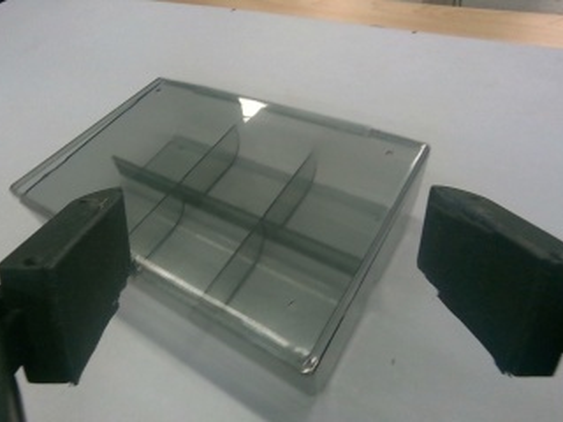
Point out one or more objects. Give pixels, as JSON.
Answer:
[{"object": "box", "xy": [227, 176]}]

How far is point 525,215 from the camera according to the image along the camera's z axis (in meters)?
0.220

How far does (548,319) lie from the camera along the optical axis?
0.074m

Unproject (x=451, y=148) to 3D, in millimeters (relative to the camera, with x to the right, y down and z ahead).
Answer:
(109, -41, 258)

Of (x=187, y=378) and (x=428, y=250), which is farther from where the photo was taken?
(x=187, y=378)

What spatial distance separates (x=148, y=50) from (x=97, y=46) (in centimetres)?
7.3

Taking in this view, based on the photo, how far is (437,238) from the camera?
97 millimetres

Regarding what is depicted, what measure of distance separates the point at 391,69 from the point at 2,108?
36.9cm

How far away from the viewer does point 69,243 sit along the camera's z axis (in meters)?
0.066

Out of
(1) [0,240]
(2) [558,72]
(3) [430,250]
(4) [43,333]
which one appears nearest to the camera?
(4) [43,333]

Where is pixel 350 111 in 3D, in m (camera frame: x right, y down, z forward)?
(0.052, -0.075, 0.295)

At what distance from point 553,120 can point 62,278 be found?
0.304 meters

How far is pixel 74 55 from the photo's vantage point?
41.2 cm

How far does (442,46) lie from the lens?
0.337 metres

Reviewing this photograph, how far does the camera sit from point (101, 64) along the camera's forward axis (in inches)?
15.44

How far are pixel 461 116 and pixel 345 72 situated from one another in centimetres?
10.2

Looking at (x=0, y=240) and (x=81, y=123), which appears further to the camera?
(x=81, y=123)

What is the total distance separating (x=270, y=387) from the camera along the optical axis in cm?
17.0
